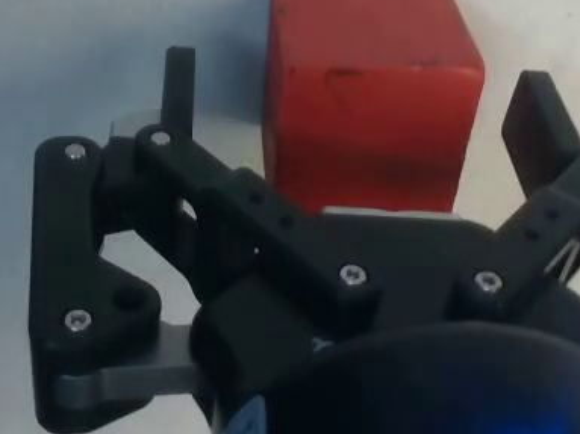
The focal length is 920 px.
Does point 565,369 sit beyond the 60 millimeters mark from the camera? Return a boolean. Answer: True
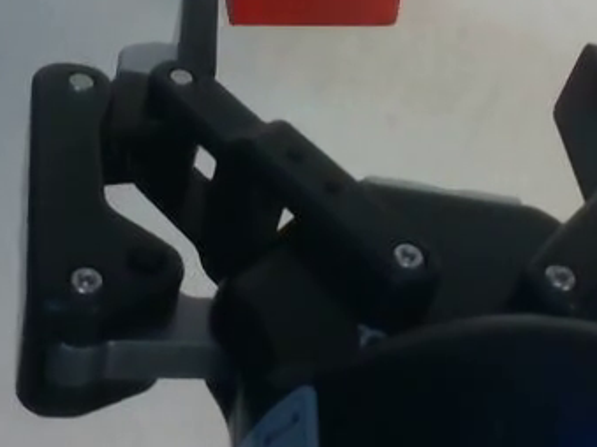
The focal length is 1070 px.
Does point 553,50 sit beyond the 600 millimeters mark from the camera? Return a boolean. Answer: False
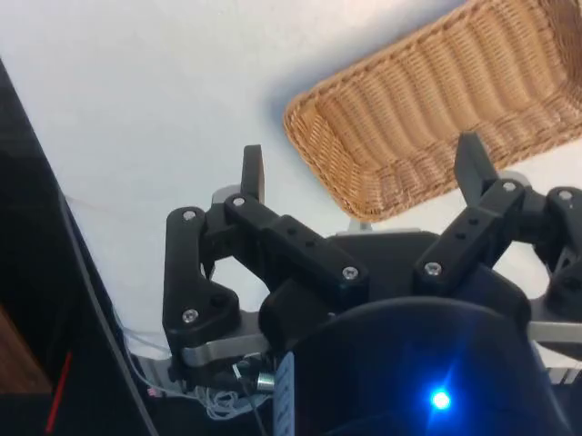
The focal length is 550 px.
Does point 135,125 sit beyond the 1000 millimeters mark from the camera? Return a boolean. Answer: False
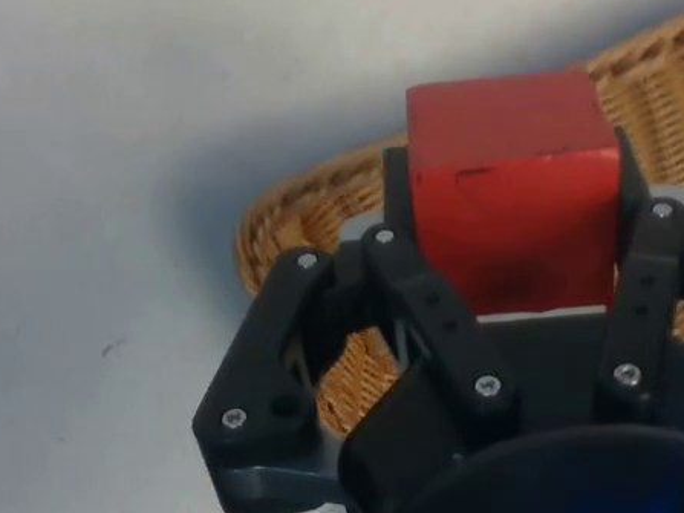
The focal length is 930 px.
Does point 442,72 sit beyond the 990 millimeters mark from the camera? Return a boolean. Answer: False
